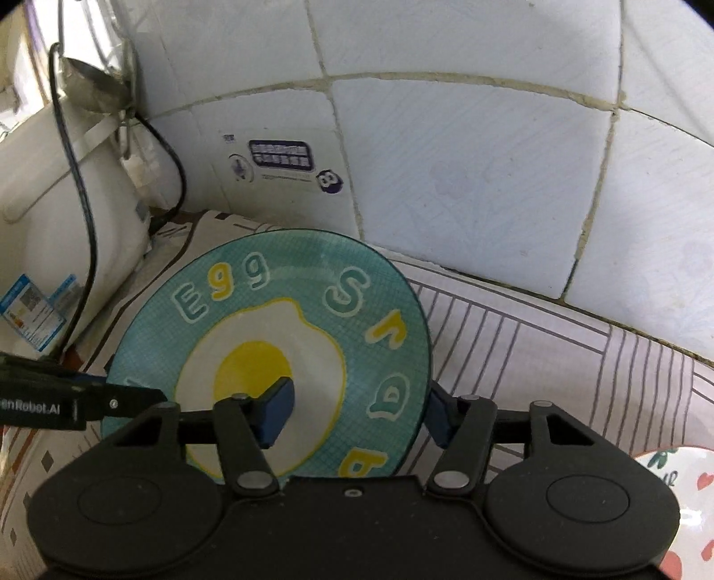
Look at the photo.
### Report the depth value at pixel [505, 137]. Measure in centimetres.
12.0

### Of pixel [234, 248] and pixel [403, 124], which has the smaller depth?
pixel [403, 124]

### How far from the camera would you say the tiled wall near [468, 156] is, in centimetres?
13.8

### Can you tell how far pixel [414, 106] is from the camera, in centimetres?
13.1

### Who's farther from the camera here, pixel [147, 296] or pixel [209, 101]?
pixel [147, 296]

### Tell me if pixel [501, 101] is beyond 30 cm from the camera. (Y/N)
N

